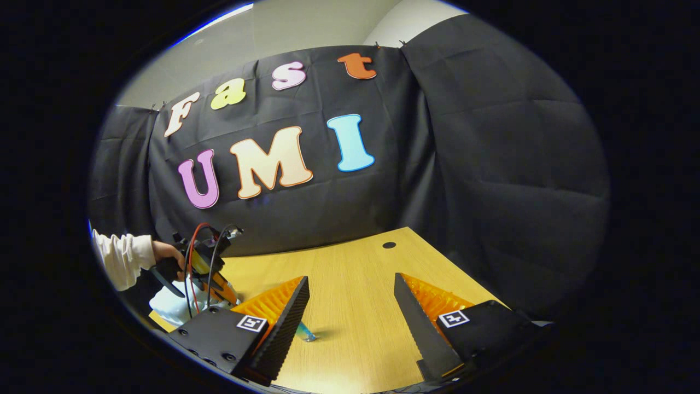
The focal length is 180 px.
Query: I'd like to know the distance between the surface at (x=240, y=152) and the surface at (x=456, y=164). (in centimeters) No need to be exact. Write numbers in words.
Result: one hundred four centimetres
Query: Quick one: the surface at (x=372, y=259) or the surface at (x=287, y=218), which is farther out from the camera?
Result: the surface at (x=287, y=218)
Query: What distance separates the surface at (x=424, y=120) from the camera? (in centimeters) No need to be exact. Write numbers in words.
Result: seventy-eight centimetres
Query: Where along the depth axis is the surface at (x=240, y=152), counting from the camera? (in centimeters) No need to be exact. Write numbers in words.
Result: seventy-two centimetres
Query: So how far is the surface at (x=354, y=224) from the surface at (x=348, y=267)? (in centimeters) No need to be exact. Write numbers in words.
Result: twenty-seven centimetres
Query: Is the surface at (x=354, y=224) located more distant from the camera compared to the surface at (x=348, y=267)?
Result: yes
